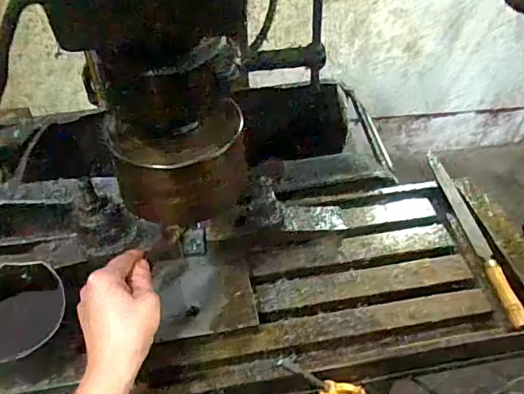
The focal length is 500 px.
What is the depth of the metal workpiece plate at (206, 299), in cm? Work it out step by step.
Opposite edges: (159, 298), (255, 298)
Actual size ~ 10.2 cm
Size in the image = 255 - 159 = 96 px
Distance = focal length * actual size / size in the image = 500 * 10.2 / 96 = 53.1 cm
